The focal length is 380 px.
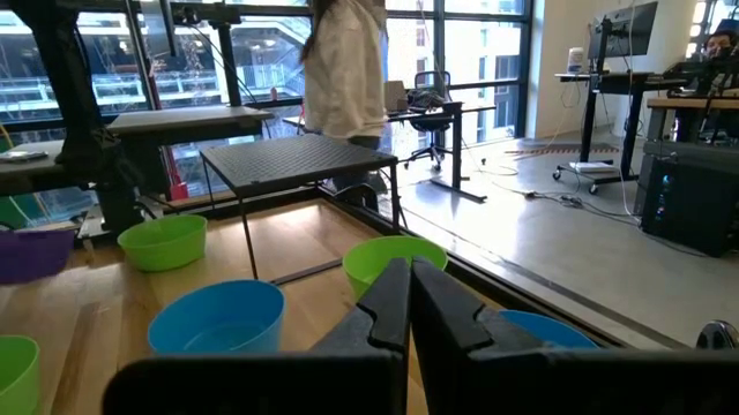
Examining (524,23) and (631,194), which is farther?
(524,23)

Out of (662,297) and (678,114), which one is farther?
(678,114)

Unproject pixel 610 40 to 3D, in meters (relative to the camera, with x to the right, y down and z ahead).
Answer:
(1.892, -1.363, 2.991)

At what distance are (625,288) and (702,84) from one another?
1597mm

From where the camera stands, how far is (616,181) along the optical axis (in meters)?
3.405

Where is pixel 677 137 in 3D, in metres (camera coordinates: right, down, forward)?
(2.048, -0.488, 2.518)

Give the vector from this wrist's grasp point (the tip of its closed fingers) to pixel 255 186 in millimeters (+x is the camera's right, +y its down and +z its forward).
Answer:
(-148, -45, 320)

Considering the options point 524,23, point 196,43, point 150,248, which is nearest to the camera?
point 150,248

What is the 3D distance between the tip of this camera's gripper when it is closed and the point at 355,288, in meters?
0.314

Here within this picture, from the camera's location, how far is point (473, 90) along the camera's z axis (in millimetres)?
4848

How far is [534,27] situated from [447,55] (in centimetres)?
142.7

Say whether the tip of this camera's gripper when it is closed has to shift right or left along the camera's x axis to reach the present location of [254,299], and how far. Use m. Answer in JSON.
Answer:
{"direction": "left", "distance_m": 0.138}

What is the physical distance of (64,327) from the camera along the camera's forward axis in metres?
0.415

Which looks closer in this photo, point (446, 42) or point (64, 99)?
point (64, 99)

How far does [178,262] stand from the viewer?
53.5cm

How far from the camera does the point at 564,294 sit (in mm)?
1968

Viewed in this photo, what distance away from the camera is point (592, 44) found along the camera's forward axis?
10.407ft

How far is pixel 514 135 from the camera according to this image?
5395 millimetres

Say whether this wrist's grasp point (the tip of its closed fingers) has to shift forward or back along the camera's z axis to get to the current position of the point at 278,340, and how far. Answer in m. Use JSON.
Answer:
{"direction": "forward", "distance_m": 0.230}

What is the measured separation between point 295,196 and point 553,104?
17.627ft

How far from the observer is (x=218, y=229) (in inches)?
26.41

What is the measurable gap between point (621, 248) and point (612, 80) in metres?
1.530

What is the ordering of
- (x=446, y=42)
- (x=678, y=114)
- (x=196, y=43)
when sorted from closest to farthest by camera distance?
(x=678, y=114)
(x=196, y=43)
(x=446, y=42)

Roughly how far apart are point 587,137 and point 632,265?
193.2 centimetres

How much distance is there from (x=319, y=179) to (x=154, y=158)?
0.963 m

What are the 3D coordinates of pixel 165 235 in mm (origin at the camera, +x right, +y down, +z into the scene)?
(-340, 43, 601)

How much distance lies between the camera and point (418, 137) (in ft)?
13.783
